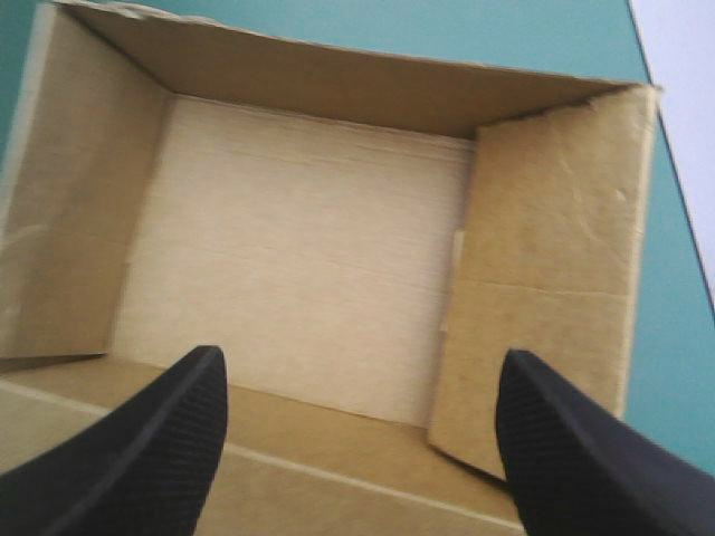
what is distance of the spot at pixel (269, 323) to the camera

13.6 in

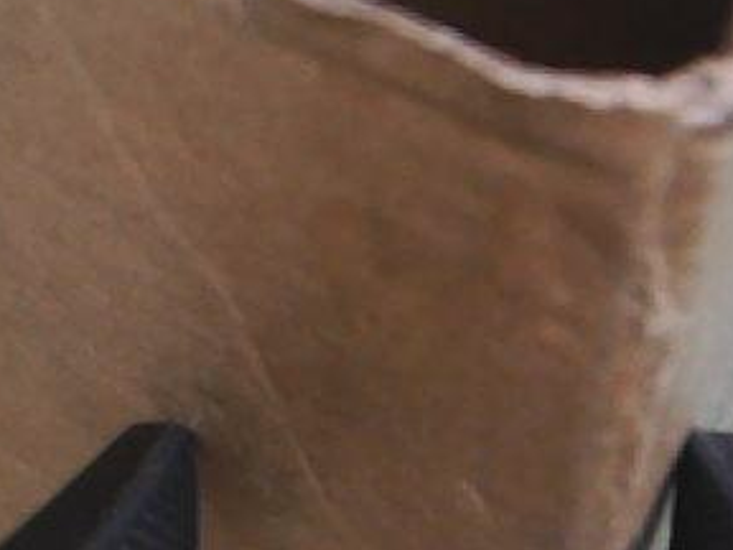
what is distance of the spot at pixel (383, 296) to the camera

3.7 in

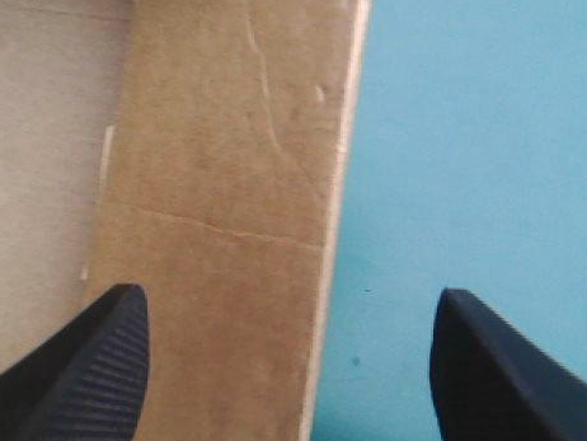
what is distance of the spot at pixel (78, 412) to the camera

3.4 in

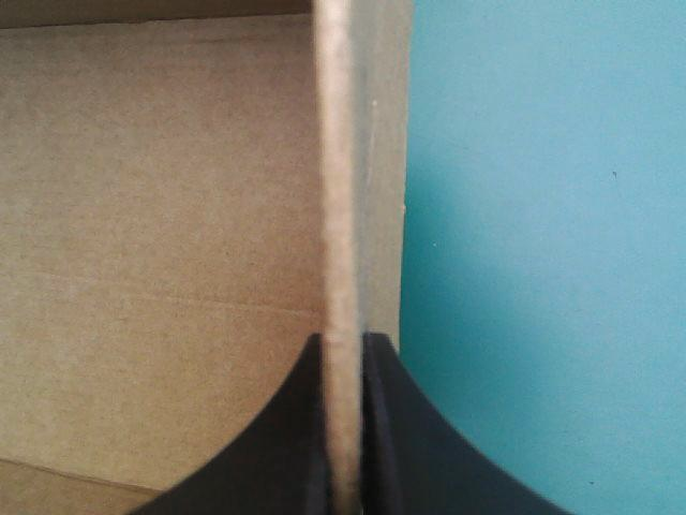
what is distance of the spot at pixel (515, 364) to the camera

10.1 in

